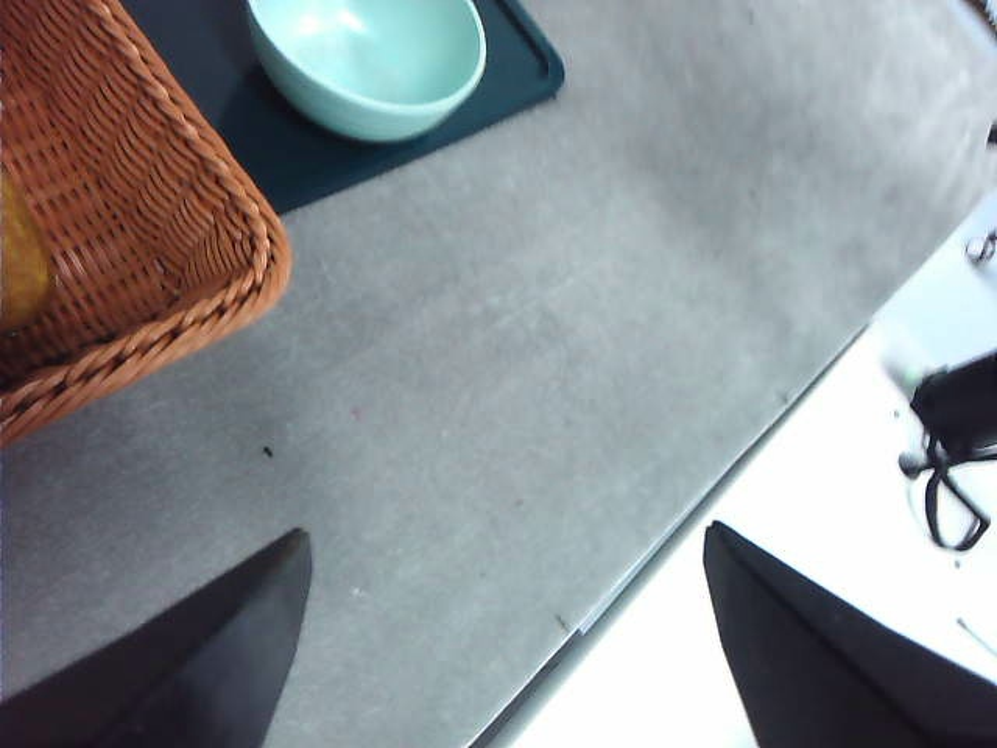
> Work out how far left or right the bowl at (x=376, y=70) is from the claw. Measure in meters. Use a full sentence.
The lateral offset of the bowl at (x=376, y=70) from the gripper fingertips is 0.078 meters to the left.
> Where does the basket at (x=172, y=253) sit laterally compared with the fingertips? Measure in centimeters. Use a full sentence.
I need to move sideways to line up with the basket at (x=172, y=253), and the move is 14.5 centimeters to the left.
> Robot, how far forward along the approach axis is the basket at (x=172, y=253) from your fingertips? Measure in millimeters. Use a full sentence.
The basket at (x=172, y=253) lies ahead of the gripper tips, along the gripper axis, by 197 millimeters.
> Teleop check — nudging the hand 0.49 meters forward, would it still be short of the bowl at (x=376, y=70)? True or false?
False
